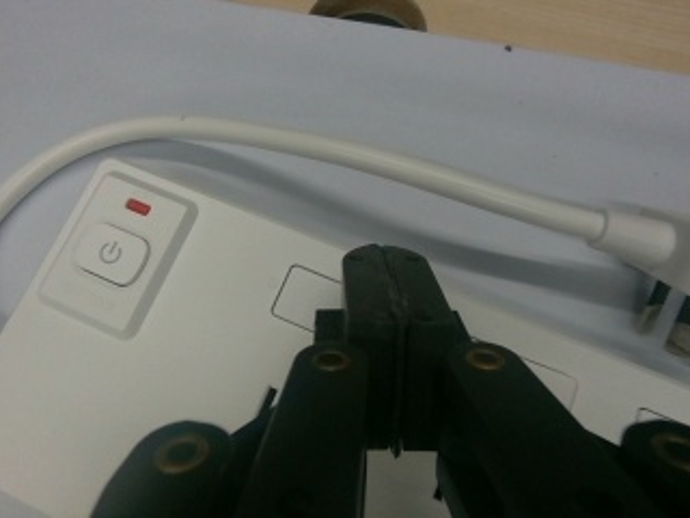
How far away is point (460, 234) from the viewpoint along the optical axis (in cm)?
14.3

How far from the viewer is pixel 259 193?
14.9cm

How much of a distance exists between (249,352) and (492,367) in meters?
0.063

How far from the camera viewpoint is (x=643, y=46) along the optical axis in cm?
18.2

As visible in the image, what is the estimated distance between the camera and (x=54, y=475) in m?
0.108

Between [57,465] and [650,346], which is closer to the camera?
[57,465]

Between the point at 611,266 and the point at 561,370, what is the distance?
4.7 cm

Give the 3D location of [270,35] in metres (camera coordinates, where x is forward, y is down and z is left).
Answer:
(0.164, -0.079, 0.026)

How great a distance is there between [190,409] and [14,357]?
0.155ft

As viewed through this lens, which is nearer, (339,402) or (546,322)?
(339,402)

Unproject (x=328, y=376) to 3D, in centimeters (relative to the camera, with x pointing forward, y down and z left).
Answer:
(6.8, 1.7, 0.2)

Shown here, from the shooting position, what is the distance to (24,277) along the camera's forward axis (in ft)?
0.476

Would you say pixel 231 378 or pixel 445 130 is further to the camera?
pixel 445 130

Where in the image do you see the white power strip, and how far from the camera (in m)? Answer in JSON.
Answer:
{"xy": [152, 367], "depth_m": 0.113}

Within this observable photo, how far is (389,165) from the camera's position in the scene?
0.396 feet

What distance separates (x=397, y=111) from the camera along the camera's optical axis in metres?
0.155

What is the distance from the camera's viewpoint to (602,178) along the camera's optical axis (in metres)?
0.147

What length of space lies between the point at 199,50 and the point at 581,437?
16.4 cm
